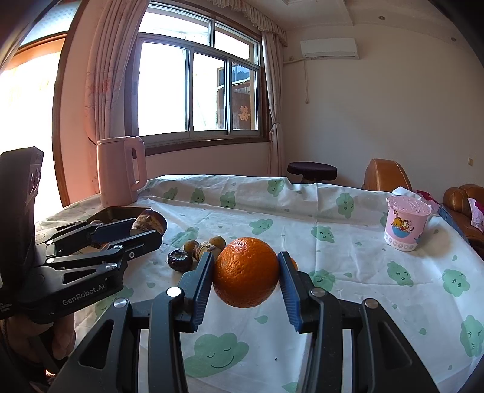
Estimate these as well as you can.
1. Adding atmospheric haze in post, where far objects fade toward gray, which of the small orange fruit seen at column 246, row 272 or the pink cup would fade more toward gray?
the pink cup
2. For a loop over y counting up from 0 in top-left-origin pixel coordinates, which is reached first, the pink cup or the small orange fruit seen at column 246, row 272?
the pink cup
3. If a torch held at the camera lights two identical objects, which ends up lit more strongly, the small orange fruit seen at column 246, row 272 or the pink cup?
the small orange fruit
4. Reading the objects left to right like words in a sentence, does the pink cup come before or after the small orange fruit seen at column 246, row 272?
after
5. With the camera looking straight north, which compass direction, west or east, leads from the small orange fruit seen at column 246, row 272 toward the pink cup?
east
